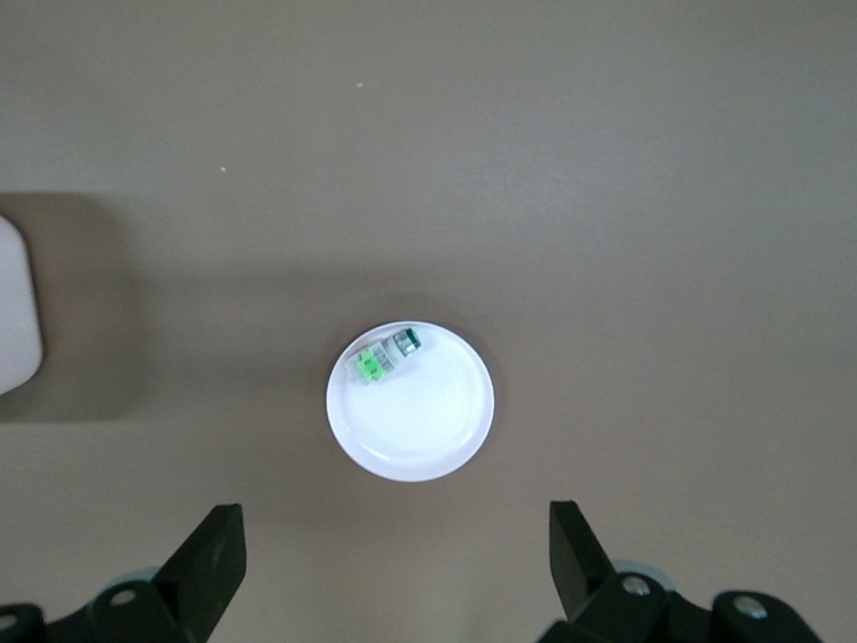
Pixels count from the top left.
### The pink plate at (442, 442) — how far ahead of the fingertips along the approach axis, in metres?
Roughly 0.418 m ahead of the tips.

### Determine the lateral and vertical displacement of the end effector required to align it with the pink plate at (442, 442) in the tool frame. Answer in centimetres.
The gripper should go 2.7 cm to the right and 12.6 cm down.

